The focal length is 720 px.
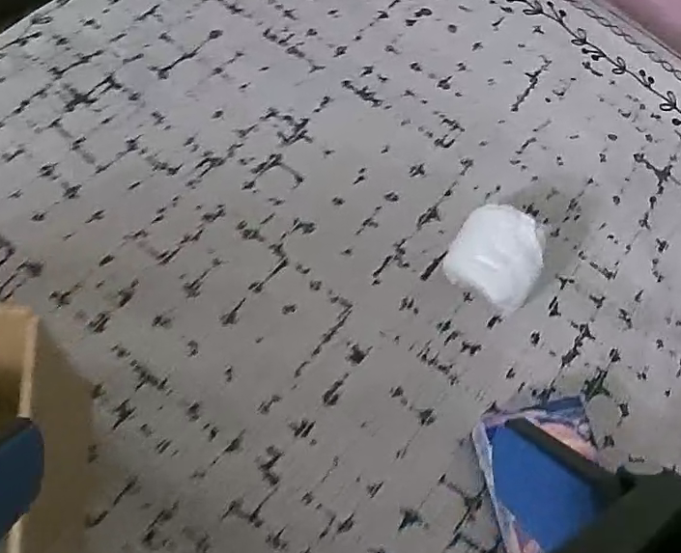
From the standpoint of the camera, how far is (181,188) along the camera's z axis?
342 millimetres

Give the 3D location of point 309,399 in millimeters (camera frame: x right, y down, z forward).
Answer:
(-13, 52, 305)

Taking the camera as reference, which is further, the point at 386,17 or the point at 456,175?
the point at 386,17

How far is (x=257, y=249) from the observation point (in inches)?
13.15

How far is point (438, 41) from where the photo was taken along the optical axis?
0.416 metres

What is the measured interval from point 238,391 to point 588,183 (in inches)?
8.81

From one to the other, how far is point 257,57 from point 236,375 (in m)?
0.183

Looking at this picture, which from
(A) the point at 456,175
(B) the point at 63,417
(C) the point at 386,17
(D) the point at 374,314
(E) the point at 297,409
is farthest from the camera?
(C) the point at 386,17

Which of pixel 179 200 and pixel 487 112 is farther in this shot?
pixel 487 112

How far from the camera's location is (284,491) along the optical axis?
0.283m

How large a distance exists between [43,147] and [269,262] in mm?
129

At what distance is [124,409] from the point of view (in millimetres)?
287

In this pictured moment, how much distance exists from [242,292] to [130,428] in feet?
0.260

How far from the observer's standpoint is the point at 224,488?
27.9 centimetres

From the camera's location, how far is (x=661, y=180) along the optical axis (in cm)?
39.8

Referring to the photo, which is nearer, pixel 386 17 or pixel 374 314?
pixel 374 314

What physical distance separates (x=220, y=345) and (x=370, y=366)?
0.066m

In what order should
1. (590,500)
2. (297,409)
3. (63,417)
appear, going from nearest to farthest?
(590,500) < (63,417) < (297,409)

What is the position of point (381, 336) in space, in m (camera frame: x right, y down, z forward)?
(0.018, 0.027, 0.326)

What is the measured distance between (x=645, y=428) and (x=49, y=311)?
0.283m

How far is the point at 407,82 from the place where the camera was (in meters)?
0.398

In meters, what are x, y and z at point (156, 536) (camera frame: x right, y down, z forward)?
(-0.071, 0.103, 0.266)

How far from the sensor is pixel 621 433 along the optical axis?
1.048 ft
